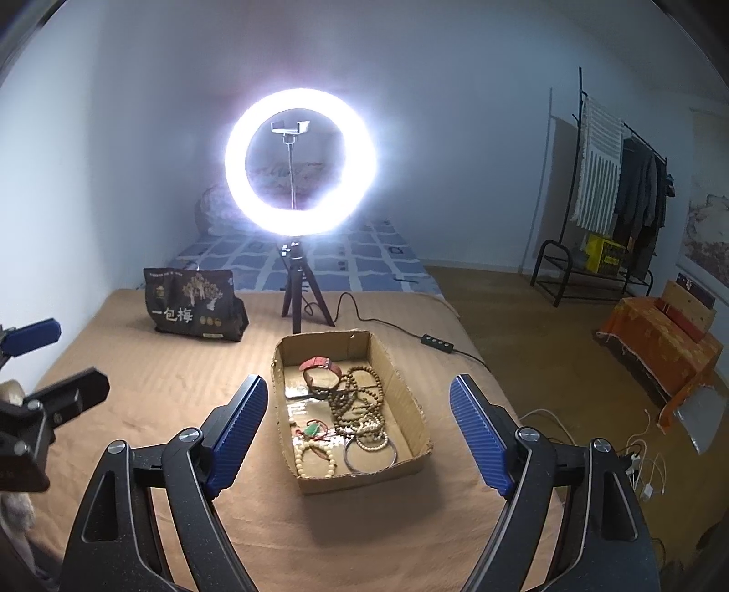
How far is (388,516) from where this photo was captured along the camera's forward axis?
0.260m

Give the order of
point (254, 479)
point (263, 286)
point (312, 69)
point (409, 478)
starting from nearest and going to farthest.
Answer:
point (254, 479) < point (409, 478) < point (263, 286) < point (312, 69)

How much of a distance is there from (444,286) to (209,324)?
1.433 meters

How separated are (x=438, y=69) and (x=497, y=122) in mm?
531

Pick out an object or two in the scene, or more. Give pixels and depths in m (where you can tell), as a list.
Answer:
- green pendant (311, 430): 0.359 m
- tripod (295, 296): 0.524 m
- metal bangle (369, 456)
- red strap watch (322, 364): 0.403 m
- shallow cardboard box (410, 409): 0.358 m
- tan bedspread (159, 387): 0.387 m

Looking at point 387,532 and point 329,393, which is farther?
point 329,393

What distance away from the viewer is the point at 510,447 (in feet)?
0.226

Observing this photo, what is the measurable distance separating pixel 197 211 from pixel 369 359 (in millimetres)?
1128

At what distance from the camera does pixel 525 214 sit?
1761 mm

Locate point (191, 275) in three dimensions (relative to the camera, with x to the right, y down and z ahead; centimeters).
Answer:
(-32.9, -5.4, 47.9)

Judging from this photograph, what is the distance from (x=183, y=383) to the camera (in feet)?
1.338

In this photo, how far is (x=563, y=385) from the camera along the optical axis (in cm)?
90.3

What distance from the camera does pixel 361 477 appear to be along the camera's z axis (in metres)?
0.261

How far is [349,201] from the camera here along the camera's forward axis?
1.444 ft

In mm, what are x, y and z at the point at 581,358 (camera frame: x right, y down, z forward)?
(1115, 277, 1058)

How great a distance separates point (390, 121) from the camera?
1427mm

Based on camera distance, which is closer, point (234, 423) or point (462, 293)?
point (234, 423)

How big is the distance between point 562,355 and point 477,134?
1429 mm
